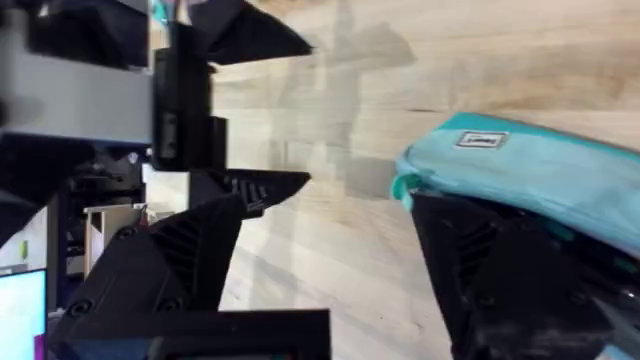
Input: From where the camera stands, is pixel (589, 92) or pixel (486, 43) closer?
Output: pixel (589, 92)
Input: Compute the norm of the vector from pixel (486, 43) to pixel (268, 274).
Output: 42.0 cm
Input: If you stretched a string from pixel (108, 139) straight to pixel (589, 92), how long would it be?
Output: 35.5 cm
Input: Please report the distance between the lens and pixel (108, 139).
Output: 28.1 cm
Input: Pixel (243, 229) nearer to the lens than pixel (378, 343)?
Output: no
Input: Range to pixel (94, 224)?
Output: 83.0 cm
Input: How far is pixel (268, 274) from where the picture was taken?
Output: 55.1 cm
